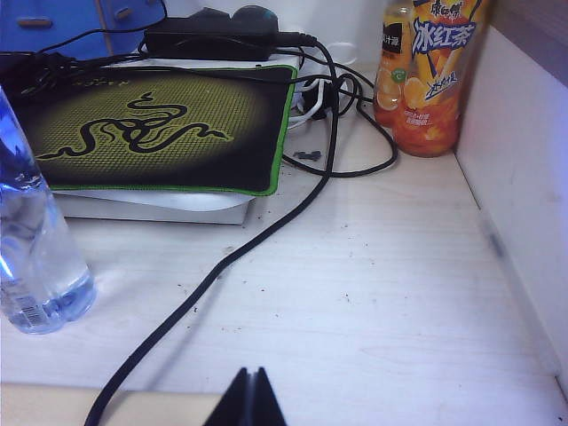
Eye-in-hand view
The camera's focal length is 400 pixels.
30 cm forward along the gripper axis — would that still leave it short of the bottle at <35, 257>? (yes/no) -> no
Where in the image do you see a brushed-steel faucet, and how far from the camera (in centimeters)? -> not found
